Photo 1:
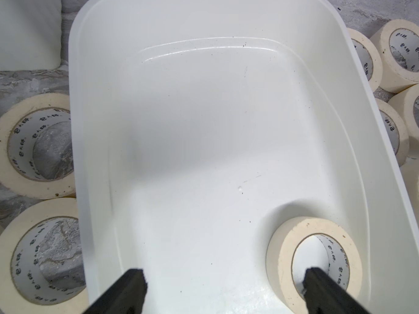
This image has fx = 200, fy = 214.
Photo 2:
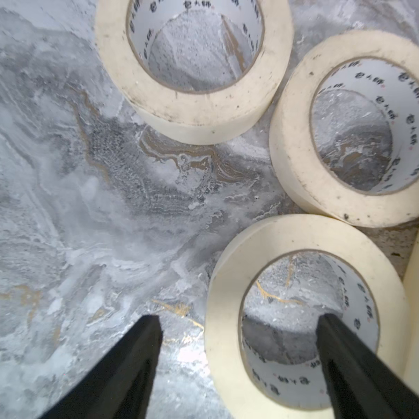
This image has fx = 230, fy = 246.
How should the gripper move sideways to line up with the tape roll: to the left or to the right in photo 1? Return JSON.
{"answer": "left"}
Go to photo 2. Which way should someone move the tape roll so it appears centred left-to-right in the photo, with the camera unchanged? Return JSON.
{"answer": "left"}
